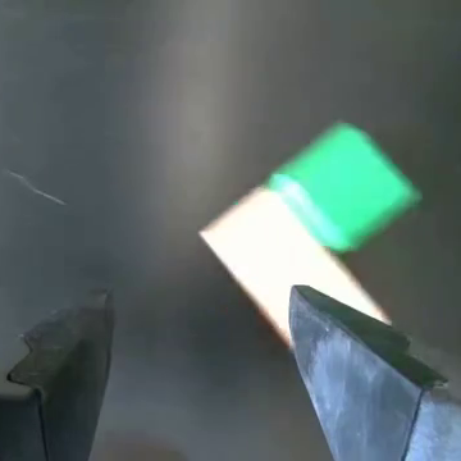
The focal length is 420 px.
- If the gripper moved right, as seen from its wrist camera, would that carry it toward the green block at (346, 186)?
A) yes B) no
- A
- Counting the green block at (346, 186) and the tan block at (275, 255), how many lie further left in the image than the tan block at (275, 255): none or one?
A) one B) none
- B
